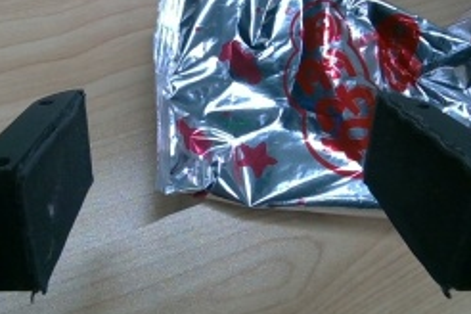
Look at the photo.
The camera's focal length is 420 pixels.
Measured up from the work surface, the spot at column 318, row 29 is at 3.2 centimetres.
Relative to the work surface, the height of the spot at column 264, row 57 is 2.1 centimetres.
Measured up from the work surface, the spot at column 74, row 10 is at 0.0 centimetres.
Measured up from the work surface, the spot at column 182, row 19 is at 2.1 centimetres.
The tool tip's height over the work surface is 5.6 centimetres.
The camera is 14.3 centimetres above the work surface.
